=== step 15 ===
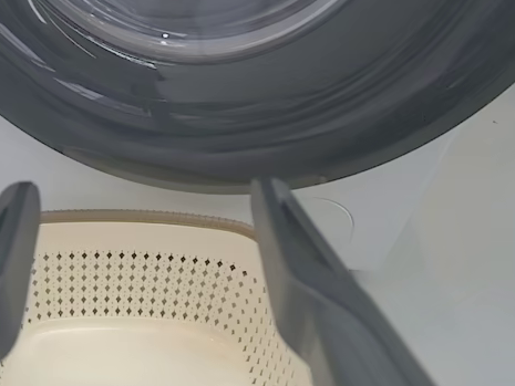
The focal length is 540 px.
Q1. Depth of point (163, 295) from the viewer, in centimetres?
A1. 52.6

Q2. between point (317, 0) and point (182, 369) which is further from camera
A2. point (182, 369)

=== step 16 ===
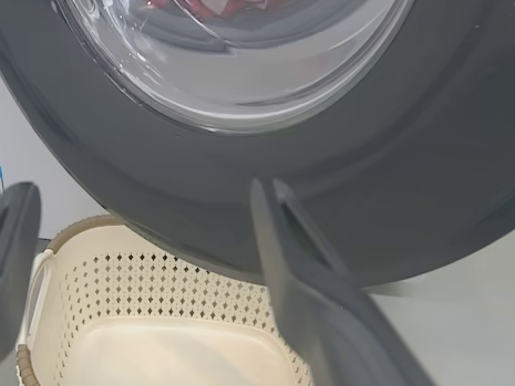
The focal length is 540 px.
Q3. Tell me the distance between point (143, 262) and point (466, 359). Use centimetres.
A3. 37.4

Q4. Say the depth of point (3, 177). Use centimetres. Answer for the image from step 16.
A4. 54.7

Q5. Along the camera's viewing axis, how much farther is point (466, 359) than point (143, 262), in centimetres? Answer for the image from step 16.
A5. 12.7

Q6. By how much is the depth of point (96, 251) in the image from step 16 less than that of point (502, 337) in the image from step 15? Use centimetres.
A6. 16.2

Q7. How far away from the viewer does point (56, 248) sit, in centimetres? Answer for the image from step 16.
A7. 46.8

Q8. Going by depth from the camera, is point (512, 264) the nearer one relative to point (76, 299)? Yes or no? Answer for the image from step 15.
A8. No

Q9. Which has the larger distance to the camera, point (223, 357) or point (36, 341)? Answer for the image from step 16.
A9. point (223, 357)

